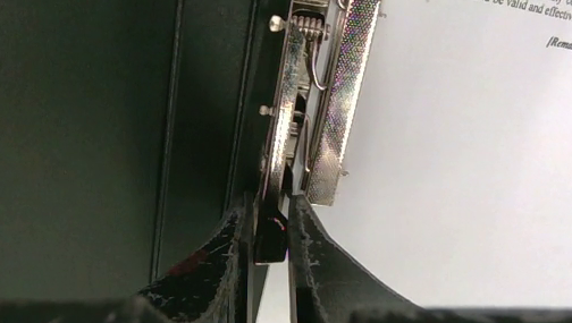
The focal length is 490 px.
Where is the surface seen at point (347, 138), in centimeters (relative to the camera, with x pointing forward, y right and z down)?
(14.6, 1.8, -0.7)

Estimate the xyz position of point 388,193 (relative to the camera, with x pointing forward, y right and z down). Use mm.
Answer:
(159, 33, 10)

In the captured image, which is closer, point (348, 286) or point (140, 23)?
point (348, 286)

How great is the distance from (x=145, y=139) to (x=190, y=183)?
0.02 meters

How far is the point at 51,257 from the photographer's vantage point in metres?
0.14

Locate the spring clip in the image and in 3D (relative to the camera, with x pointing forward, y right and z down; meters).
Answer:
(321, 66), at (0.134, 0.010, -0.026)

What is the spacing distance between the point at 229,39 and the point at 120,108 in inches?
1.33

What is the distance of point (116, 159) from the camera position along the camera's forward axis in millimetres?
133

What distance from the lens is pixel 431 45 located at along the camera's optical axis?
0.464 feet

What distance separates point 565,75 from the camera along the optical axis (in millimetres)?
157

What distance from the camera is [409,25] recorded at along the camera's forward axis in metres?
0.14

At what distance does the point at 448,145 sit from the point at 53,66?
11.7 centimetres

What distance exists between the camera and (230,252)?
0.10 meters

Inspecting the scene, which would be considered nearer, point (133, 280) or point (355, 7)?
point (355, 7)

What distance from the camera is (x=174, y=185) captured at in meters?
0.14

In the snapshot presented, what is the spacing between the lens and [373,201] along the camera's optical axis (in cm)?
15.9

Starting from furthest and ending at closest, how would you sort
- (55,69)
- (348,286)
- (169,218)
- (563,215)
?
1. (563,215)
2. (169,218)
3. (55,69)
4. (348,286)

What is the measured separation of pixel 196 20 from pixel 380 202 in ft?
0.27
